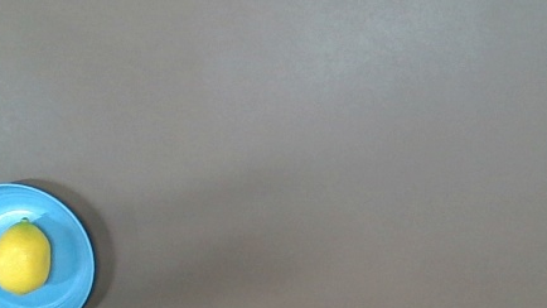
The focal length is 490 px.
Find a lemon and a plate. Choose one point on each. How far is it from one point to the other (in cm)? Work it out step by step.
Lemon: at (23, 255), depth ≈ 56.6 cm
Plate: at (71, 291), depth ≈ 62.1 cm
Difference across the image ≈ 6.1 cm
Depth difference = 62.1 - 56.6 = 5.5 cm
Distance = √(difference across the image² + depth difference²) = √(6.1² + 5.5²) = 8.2 cm
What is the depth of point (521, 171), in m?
0.594
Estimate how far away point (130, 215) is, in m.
0.616
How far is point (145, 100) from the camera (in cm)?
58.7
